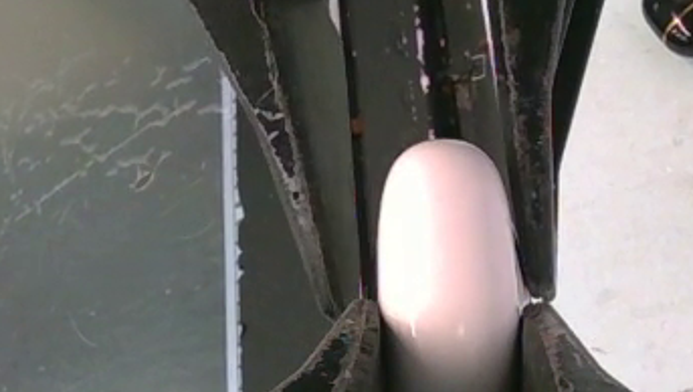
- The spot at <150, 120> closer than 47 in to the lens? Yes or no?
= yes
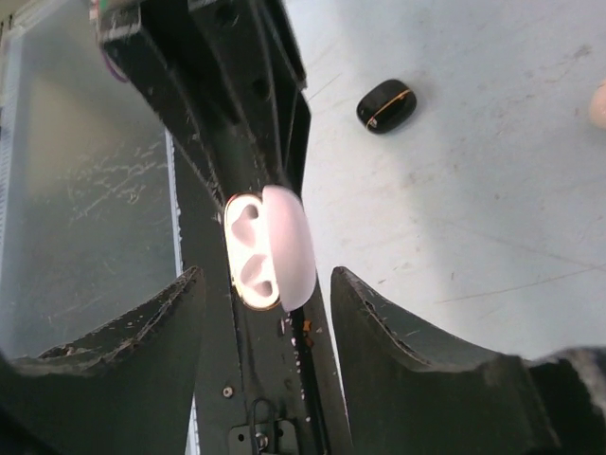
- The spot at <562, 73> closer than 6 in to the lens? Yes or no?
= no
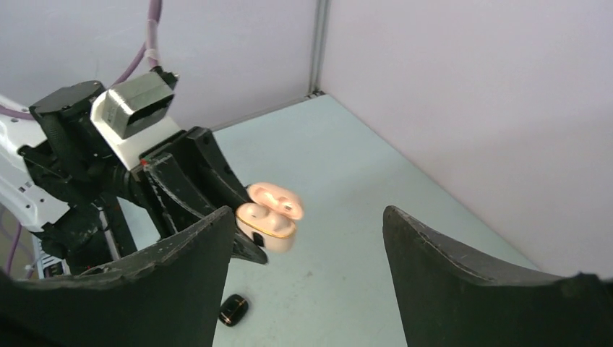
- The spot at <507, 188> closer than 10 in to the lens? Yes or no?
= no
